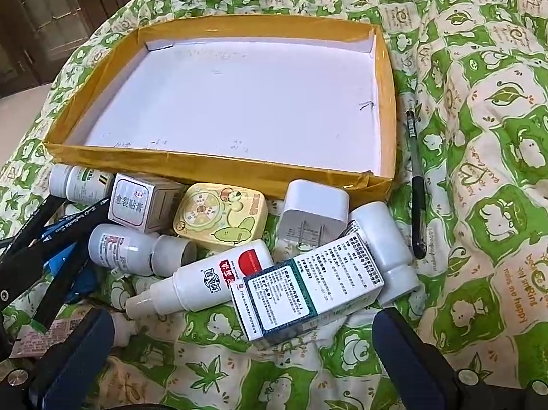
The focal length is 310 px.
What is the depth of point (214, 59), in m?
0.334
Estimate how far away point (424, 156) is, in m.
0.212
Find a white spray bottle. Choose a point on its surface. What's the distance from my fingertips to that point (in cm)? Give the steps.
Where the fingertips would meet: at (243, 310), depth ≈ 12.9 cm
White spray bottle: at (202, 282), depth ≈ 17.7 cm
Ahead = object depth - fingertip depth = 17.7 - 12.9 = 4.8 cm
Right of the fingertips ≈ -2.3 cm
Down from the fingertips ≈ -0.3 cm
Total distance = sqrt(ahead^2 + right^2 + down^2) = sqrt(4.8^2 + (-2.3)^2 + (-0.3)^2) = 5.3 cm
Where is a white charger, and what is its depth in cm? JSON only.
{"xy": [314, 215], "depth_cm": 17.5}
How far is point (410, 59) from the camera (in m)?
0.266
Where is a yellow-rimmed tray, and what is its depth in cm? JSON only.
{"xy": [217, 164], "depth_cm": 21.0}
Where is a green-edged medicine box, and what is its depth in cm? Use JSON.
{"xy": [304, 287], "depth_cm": 15.3}
